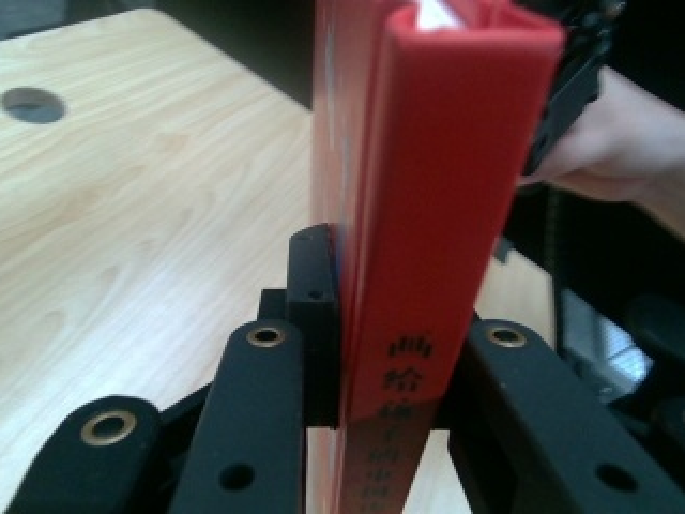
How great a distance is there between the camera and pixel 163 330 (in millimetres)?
306

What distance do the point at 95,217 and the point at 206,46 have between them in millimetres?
323

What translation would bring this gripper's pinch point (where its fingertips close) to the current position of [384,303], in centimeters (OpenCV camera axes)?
(0.3, 0.4, -5.0)

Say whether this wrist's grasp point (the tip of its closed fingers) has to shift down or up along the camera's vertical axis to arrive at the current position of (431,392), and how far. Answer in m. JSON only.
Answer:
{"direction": "down", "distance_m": 0.020}

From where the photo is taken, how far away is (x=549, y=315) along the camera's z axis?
52.1cm

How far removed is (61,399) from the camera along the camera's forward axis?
251 mm

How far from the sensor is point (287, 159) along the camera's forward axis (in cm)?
48.8

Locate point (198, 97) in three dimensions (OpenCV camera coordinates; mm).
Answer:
(-155, -171, 487)

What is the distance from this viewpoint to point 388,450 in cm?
8.4

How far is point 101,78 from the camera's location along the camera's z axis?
439 mm

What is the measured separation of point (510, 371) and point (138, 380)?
0.264 m

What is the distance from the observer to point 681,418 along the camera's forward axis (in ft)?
0.209

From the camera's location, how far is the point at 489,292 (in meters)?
0.499

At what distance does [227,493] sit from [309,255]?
59 mm

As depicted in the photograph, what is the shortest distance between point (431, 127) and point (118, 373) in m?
0.283

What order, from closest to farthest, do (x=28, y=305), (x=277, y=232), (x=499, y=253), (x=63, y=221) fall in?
1. (x=28, y=305)
2. (x=63, y=221)
3. (x=277, y=232)
4. (x=499, y=253)

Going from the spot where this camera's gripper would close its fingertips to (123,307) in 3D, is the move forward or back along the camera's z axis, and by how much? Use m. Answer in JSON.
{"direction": "forward", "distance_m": 0.191}

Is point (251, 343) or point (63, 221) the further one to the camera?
point (63, 221)

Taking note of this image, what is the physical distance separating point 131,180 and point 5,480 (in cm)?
23.5

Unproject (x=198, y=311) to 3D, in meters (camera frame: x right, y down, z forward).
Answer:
(-0.104, 0.039, 0.327)

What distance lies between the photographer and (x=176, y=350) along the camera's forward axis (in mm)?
301

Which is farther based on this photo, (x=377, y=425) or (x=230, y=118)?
(x=230, y=118)

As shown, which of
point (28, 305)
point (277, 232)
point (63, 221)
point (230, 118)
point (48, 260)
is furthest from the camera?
point (230, 118)

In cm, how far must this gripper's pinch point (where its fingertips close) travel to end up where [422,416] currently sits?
4.3

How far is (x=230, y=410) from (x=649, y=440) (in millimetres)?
56

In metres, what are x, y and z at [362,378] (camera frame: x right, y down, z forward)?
(0.003, 0.018, 0.071)
